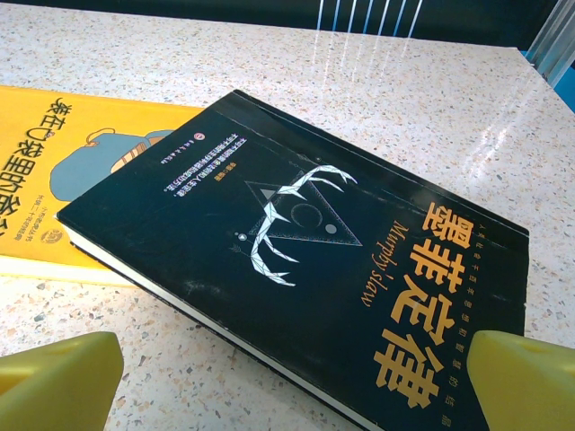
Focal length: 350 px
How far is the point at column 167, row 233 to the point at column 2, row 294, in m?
Approximately 0.092 m
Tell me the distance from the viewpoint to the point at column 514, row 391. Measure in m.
Approximately 0.076 m
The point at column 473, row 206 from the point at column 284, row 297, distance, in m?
Approximately 0.135 m
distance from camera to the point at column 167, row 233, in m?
Approximately 0.156 m
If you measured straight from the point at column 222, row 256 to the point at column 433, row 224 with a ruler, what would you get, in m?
Approximately 0.116 m
